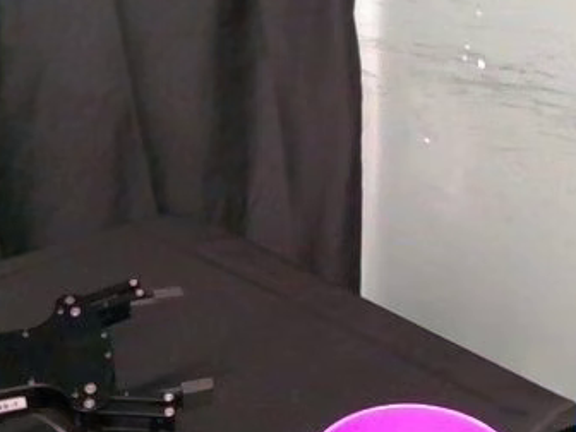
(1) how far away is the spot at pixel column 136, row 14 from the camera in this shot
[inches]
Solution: I'd say 32.3 inches.
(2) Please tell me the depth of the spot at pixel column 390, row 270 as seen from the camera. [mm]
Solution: Roughly 1081 millimeters from the viewpoint.
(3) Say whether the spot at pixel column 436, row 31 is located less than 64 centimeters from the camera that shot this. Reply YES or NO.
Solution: NO
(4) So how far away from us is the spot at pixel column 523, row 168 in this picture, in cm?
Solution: Approximately 82.5 centimeters.
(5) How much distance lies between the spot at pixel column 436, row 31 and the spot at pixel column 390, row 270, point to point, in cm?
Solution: ~38.4 centimeters
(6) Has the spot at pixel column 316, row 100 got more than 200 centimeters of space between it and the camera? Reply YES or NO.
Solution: NO
